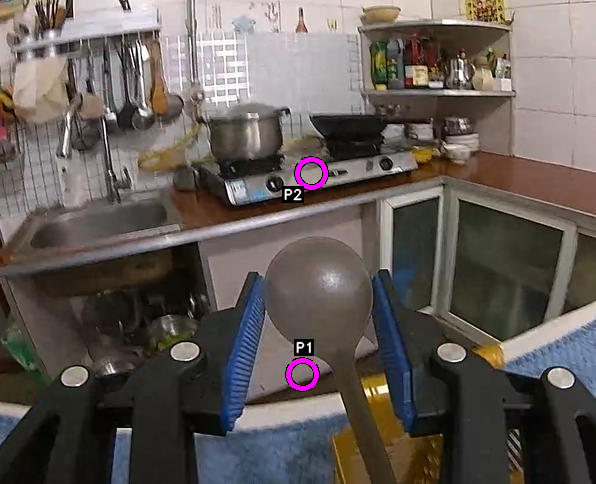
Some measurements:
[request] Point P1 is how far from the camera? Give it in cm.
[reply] Around 139 cm.
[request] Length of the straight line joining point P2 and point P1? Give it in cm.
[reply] Around 77 cm.
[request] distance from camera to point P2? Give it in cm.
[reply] Around 115 cm.
